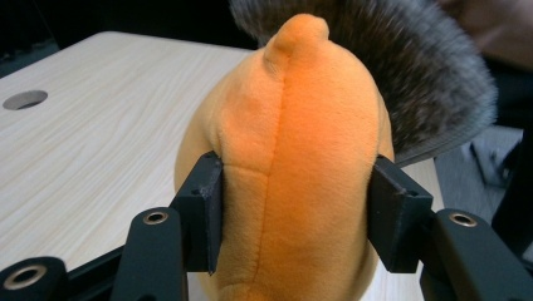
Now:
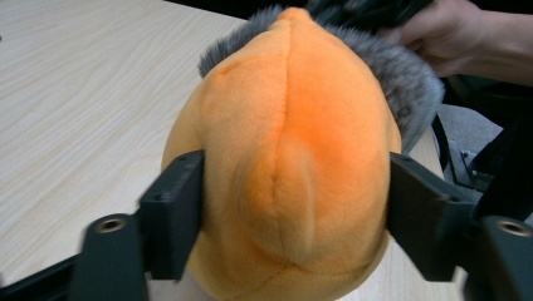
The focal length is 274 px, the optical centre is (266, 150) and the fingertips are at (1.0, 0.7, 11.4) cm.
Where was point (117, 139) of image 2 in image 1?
[144, 179]
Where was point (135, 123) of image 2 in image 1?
[158, 163]
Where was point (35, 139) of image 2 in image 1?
[79, 184]
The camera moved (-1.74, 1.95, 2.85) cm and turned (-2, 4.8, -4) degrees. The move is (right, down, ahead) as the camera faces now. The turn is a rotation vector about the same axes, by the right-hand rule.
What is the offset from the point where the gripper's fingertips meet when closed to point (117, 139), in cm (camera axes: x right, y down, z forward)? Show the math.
In image 1: (144, 179)
Lens distortion: small
Corrected for the turn = (144, 179) rotated by (2, -4.8, 4) degrees = (114, 161)
Shift in y = 161 − 139 = 22 px
Pixels from centre = 161 − 150 = 11 px
Depth = (focal length × move down − pixels from centre × move ahead) ÷ shift = (274 × 1.95 − 11 × 2.85) ÷ 22 = (534.3 − 31.35) ÷ 22 = 502.95 ÷ 22 = 22.9 cm
Right of the camera = (x − centre x) × depth ÷ focal length = (117 − 266) × 22.9 ÷ 274 = -12.5 cm
Down from the camera = (y − centre y) × depth ÷ focal length = (139 − 150) × 22.9 ÷ 274 = -0.9 cm
From the fingertips = (right, down, depth) − fingertips = (-12.5, -0.9, 22.9) − (1.0, 0.7, 11.4) = (-13.5, -1.6, 11.5) cm
Between the fingers? no
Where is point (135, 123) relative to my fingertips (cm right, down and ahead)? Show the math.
In image 1: (158, 163)
Lens distortion: small
Corrected for the turn = (158, 163) rotated by (2, -4.8, 4) degrees = (130, 145)
Shift in y = 145 − 123 = 22 px
Pixels from centre = 145 − 150 = -5 px
Depth = (focal length × move down − pixels from centre × move ahead) ÷ shift = (274 × 1.95 − (-5) × 2.85) ÷ 22 = (534.3 − (-14.25)) ÷ 22 = 548.55 ÷ 22 = 24.9 cm
Right of the camera = (x − centre x) × depth ÷ focal length = (135 − 266) × 24.9 ÷ 274 = -11.9 cm
Down from the camera = (y − centre y) × depth ÷ focal length = (123 − 150) × 24.9 ÷ 274 = -2.5 cm
From the fingertips = (right, down, depth) − fingertips = (-11.9, -2.5, 24.9) − (1.0, 0.7, 11.4) = (-12.9, -3.2, 13.5) cm
Between the fingers? no
